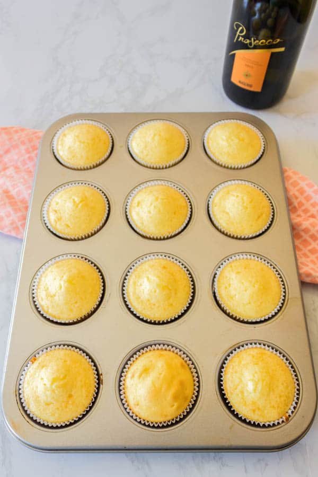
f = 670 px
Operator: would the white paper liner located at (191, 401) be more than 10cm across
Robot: no
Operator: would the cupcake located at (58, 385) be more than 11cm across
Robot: no
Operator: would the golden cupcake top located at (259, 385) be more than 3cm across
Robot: yes
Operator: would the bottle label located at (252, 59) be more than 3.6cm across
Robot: yes
